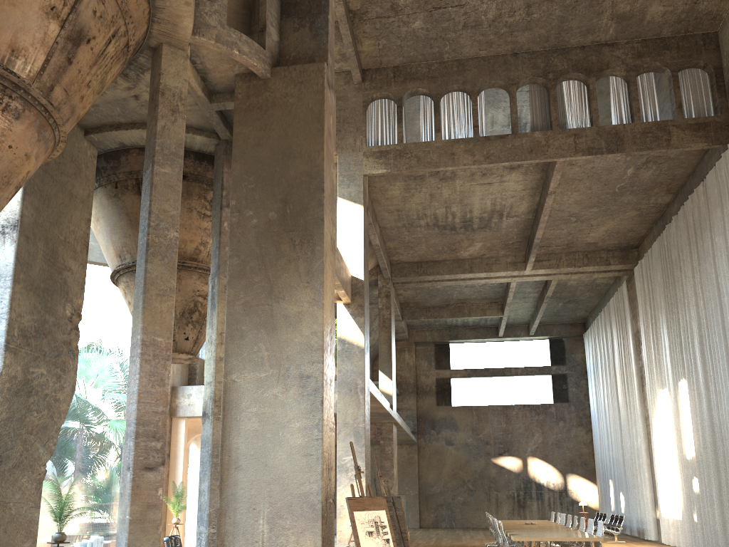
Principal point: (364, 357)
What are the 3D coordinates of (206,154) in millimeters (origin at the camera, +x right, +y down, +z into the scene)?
(-2258, -2909, 8961)

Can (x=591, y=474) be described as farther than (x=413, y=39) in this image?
Yes

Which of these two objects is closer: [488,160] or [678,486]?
[488,160]

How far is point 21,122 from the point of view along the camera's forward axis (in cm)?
530

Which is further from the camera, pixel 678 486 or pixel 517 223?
pixel 517 223

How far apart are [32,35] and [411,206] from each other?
1298cm

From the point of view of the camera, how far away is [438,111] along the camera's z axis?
14.5 meters

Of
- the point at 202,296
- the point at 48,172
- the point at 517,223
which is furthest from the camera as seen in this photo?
the point at 517,223

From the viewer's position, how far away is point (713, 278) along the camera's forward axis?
14.2 meters

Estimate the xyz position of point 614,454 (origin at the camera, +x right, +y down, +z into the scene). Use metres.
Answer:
(9.58, 3.67, 23.94)

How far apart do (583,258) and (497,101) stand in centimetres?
575

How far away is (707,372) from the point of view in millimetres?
14852

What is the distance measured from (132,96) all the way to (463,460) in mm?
24003

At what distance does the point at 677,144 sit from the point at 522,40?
4.14 m

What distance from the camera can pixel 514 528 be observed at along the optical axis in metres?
14.7

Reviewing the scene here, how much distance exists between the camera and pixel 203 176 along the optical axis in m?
9.00

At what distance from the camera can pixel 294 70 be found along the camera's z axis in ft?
24.0

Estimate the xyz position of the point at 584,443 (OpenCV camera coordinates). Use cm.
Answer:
(1001, 388, 2851)

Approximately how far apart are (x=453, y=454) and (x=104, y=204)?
22665 mm

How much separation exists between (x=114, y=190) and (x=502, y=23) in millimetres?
9421

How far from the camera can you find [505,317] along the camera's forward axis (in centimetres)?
2642

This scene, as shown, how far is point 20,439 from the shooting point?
7338 mm

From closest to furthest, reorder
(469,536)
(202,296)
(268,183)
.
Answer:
(268,183) < (202,296) < (469,536)
